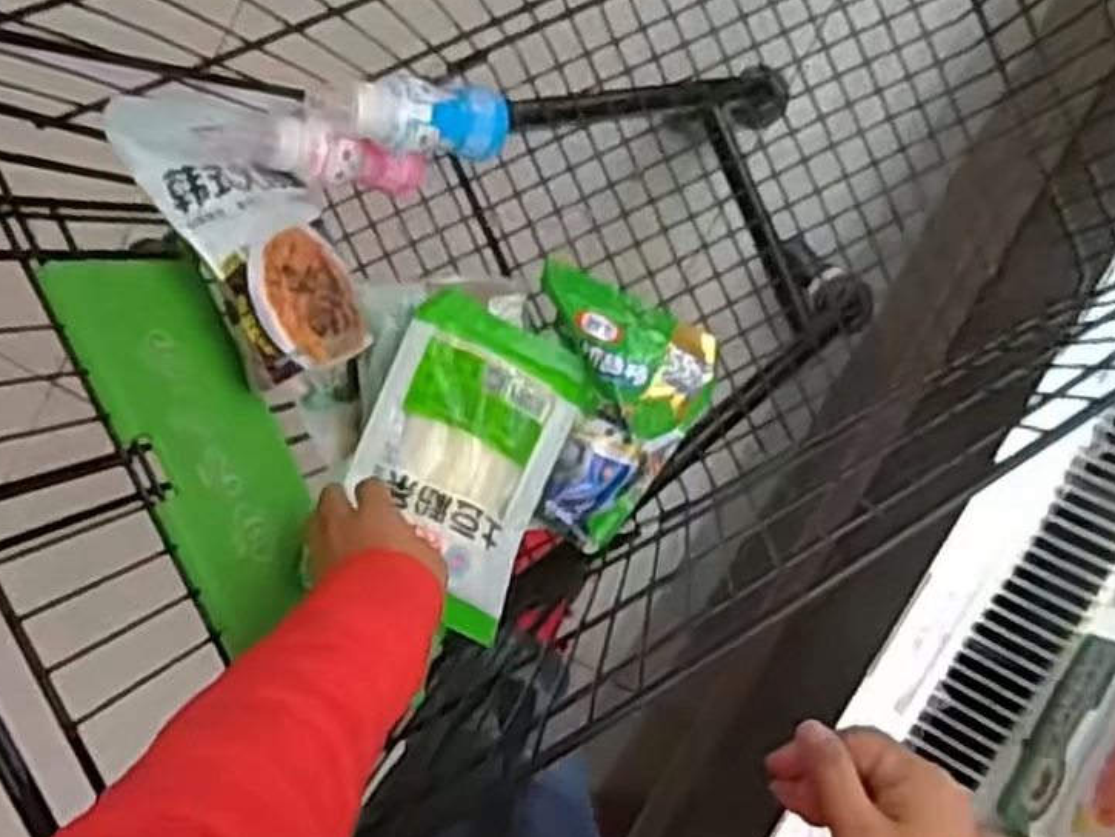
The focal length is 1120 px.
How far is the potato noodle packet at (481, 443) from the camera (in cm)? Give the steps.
Endpoints: (558, 343), (446, 624)
Actual span ~ 22.9 cm
Span in pixels = sqrt((558 - 446)**2 + (624 - 343)**2) = 302 px
Depth = focal length * actual span / span in pixels = 1120 * 22.9 / 302 = 84.9 cm
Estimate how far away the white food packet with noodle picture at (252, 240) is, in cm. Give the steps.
Endpoints: (168, 91), (342, 373)
Actual span ~ 23.2 cm
Span in pixels = sqrt((342 - 168)**2 + (373 - 91)**2) = 331 px
Depth = focal length * actual span / span in pixels = 1120 * 23.2 / 331 = 78.5 cm
